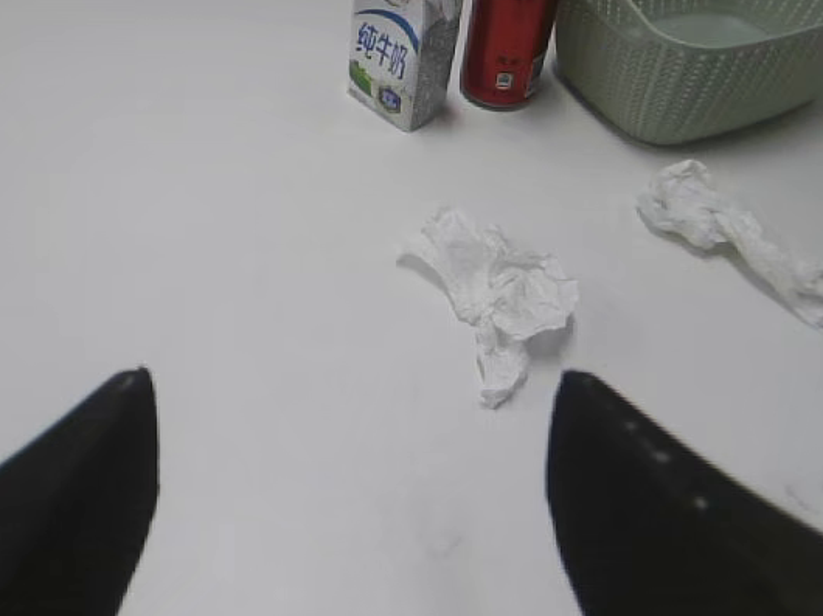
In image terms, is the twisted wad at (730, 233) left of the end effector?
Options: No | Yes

No

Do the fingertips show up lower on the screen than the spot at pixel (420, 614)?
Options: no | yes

no

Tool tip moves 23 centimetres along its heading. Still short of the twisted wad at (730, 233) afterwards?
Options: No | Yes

Yes

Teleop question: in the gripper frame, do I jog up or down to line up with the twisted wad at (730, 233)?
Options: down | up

down

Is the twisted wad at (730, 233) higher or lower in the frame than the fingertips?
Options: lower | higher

higher

